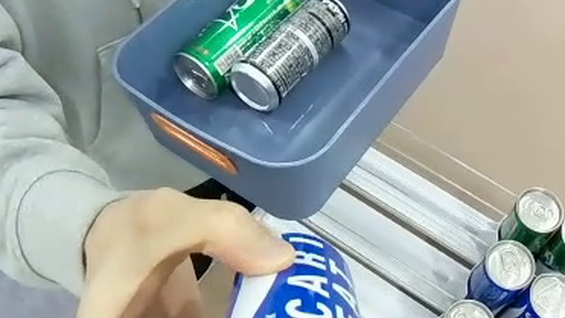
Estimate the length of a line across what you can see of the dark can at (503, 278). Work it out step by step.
True size ≈ 5.0 cm
Endpoints: (481, 260), (521, 292)
Size in the image = √((521 − 481)² + (292 − 260)²) = 51 px
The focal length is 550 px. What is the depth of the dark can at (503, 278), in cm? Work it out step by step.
Distance from the camera = focal length × true size / size in the image = 550 × 5.0 / 51 = 53.9 cm
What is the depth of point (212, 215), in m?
0.21
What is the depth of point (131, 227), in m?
0.23
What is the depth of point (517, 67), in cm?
78.4
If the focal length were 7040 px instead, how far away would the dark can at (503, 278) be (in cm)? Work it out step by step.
Distance from the camera = focal length × true size / size in the image = 7040 × 5.0 / 51 = 690.2 cm
